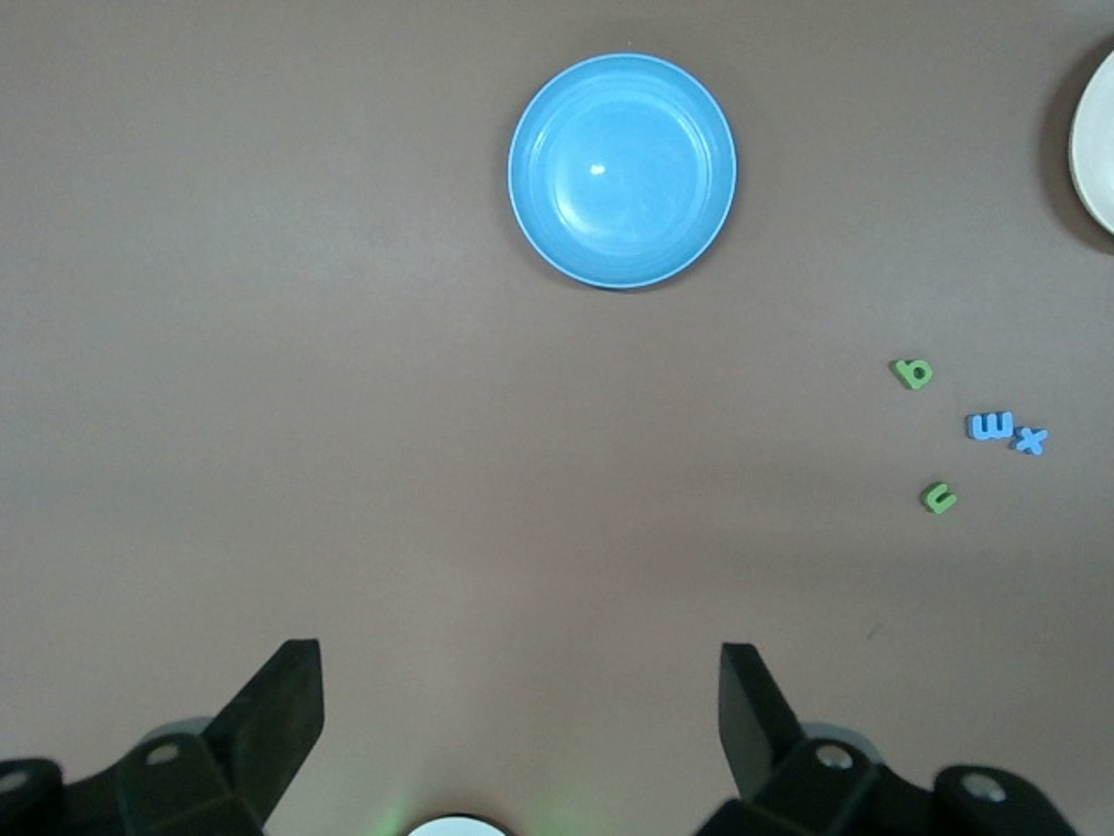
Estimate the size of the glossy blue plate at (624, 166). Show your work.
Real span ≈ 19.9 cm
Edge pixels: (540, 252), (703, 89)
Apparent span = √((703 − 540)² + (252 − 89)²) = 231 px
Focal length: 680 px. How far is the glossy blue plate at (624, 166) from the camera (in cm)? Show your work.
Distance from the camera = focal length × real span / apparent span = 680 × 19.9 / 231 = 58.6 cm
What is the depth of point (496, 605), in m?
0.672
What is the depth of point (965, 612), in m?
0.657
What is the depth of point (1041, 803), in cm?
9.4
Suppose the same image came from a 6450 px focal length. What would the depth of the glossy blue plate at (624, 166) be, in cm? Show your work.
Distance from the camera = focal length × real span / apparent span = 6450 × 19.9 / 231 = 555.6 cm
